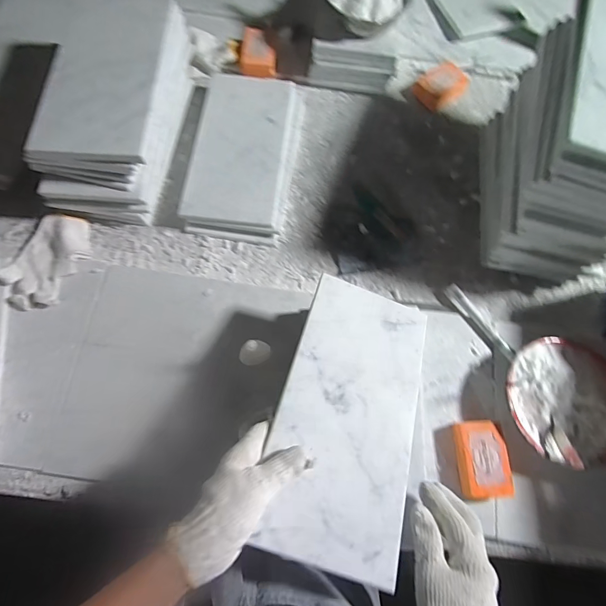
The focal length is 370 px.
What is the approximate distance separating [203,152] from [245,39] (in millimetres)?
288

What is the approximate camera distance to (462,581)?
1.085 ft

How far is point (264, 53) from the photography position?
71.3cm

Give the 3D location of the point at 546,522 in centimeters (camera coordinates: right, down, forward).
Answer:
(33.0, 29.8, 49.8)

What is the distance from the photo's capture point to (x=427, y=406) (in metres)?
0.528

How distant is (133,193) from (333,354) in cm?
38.8

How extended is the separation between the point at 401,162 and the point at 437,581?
623 millimetres

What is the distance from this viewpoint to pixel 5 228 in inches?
23.92

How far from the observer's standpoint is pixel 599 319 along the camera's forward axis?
23.38 inches

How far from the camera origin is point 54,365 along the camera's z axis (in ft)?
1.731

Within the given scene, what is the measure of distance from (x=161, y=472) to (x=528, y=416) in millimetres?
509

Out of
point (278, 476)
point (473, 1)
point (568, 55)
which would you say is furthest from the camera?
point (473, 1)

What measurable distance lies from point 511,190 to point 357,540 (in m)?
0.512

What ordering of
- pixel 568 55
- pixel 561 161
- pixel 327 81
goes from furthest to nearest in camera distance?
pixel 327 81
pixel 568 55
pixel 561 161

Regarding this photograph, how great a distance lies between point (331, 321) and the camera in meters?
0.444

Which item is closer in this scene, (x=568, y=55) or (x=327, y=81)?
(x=568, y=55)

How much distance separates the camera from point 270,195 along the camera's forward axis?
60.6cm

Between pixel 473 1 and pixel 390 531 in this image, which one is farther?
pixel 473 1

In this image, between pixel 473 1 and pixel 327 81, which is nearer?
pixel 327 81

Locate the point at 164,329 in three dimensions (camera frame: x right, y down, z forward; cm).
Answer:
(-20.9, 3.9, 55.4)

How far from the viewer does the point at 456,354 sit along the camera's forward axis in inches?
21.96

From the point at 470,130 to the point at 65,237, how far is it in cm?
76.2

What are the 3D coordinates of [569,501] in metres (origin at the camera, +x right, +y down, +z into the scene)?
(0.362, 0.269, 0.498)
